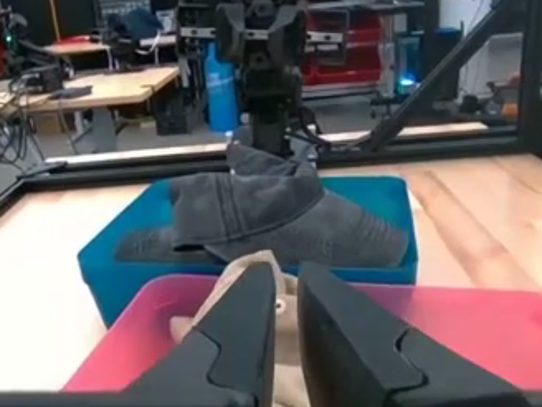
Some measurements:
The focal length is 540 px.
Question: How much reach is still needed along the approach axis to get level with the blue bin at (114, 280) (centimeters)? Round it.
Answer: 27 cm

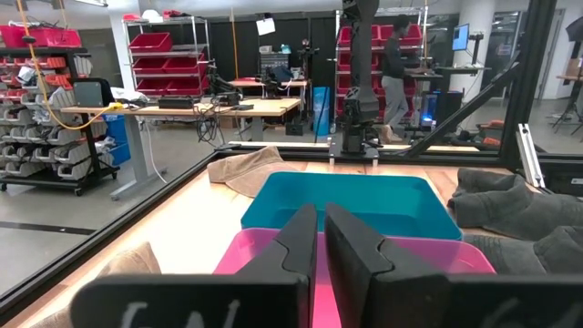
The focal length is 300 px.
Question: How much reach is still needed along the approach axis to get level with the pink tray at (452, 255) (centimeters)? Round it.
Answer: 15 cm

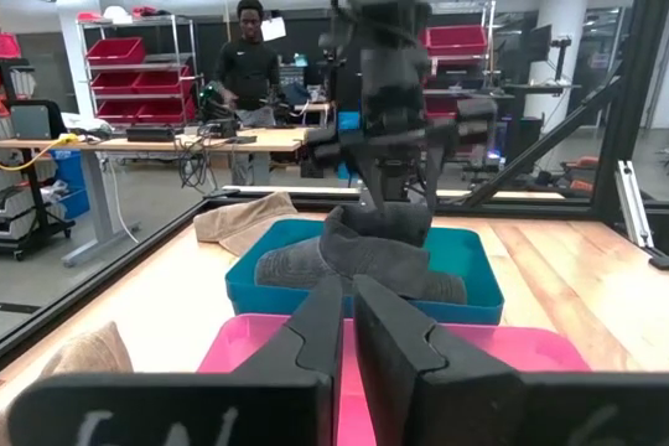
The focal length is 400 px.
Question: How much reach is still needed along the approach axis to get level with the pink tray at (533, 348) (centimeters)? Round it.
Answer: 15 cm

